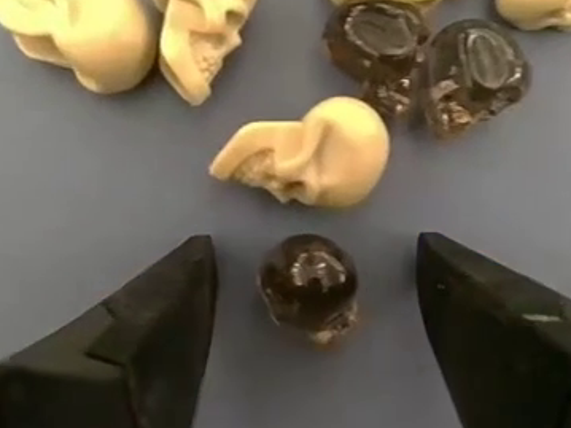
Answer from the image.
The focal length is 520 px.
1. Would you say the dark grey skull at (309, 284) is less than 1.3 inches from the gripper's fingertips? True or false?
True.
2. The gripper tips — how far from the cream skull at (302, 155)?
27 millimeters.
